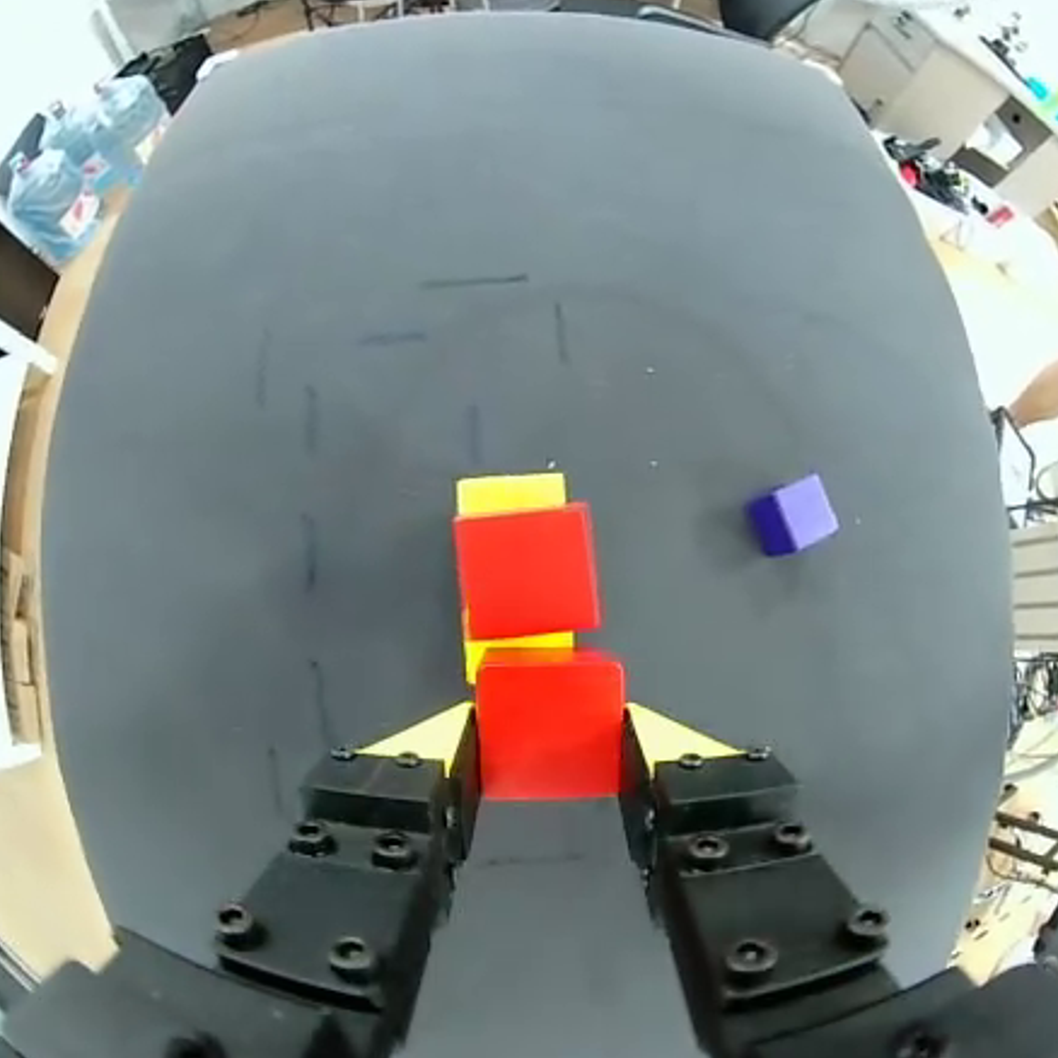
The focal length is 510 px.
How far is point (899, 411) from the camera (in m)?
0.269
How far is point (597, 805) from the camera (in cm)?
21.9
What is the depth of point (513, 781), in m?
0.100
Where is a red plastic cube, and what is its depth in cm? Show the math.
Location: (527, 561)
Endpoints: (459, 579), (593, 564)
Size in the image = √((593 − 459)² + (579 − 564)²) = 135 px
Actual size ≈ 3.1 cm
Depth = focal length × actual size ÷ size in the image = 510 × 3.1 ÷ 135 = 11.7 cm
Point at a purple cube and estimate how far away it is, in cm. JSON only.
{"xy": [791, 518], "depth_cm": 21.7}
